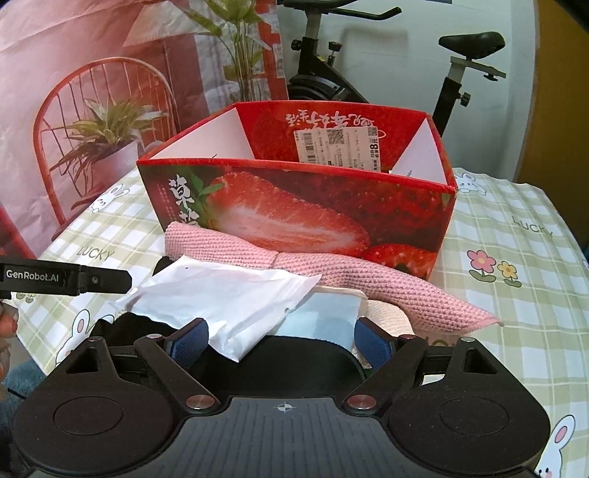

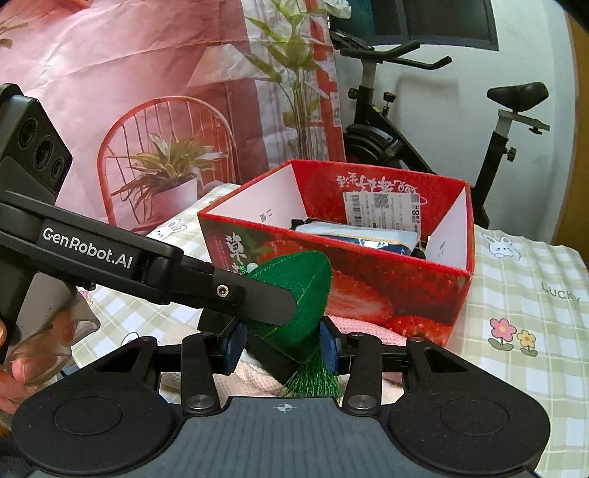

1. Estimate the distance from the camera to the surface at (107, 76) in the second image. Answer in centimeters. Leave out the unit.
45.0
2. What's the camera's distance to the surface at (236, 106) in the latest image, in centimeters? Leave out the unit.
72.6
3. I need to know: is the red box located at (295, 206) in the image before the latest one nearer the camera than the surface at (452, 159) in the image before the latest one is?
yes
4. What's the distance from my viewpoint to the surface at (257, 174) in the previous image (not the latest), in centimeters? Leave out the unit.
21.2
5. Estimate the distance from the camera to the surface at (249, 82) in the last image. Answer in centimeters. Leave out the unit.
71.4
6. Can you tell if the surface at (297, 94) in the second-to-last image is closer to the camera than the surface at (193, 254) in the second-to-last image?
no
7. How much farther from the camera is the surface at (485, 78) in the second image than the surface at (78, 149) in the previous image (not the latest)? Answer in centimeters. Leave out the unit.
25.4
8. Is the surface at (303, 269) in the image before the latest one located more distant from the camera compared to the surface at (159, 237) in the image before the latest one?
no
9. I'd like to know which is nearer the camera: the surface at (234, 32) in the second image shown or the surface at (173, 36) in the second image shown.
surface at (173, 36) in the second image shown
